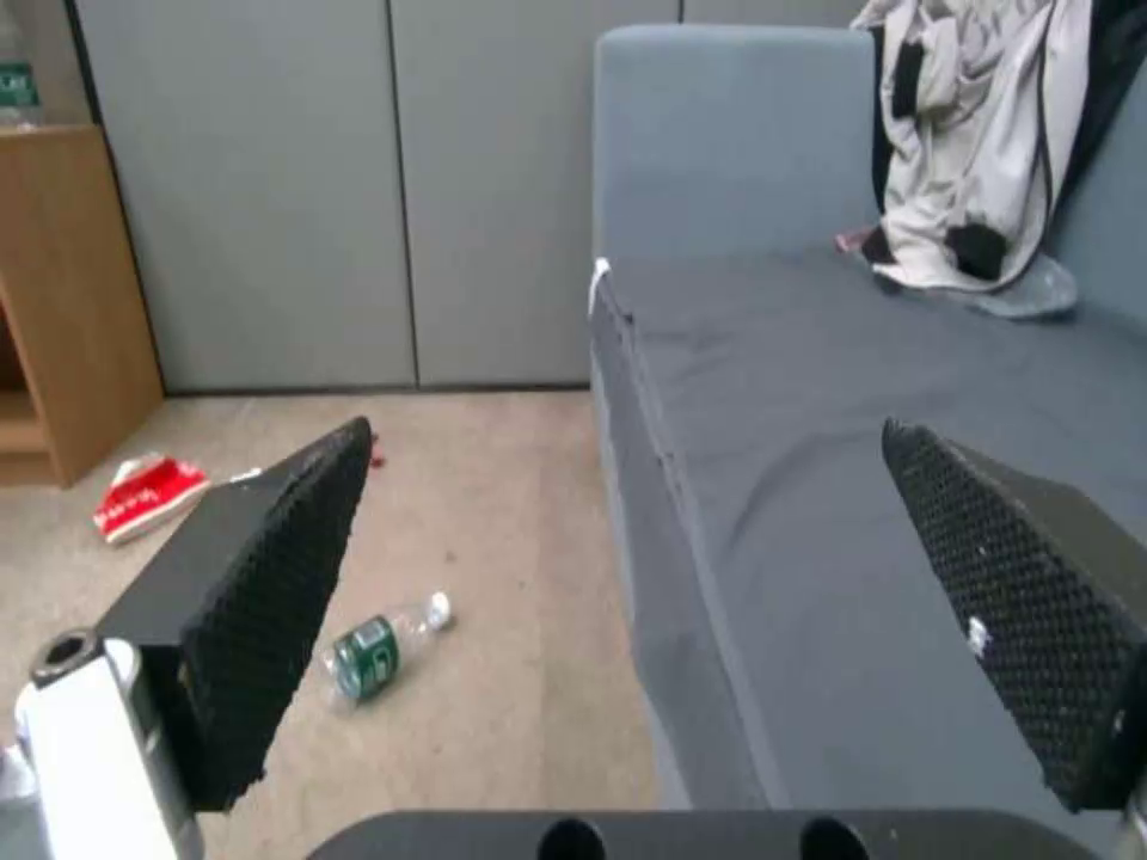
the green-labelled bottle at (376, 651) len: 16.8 cm
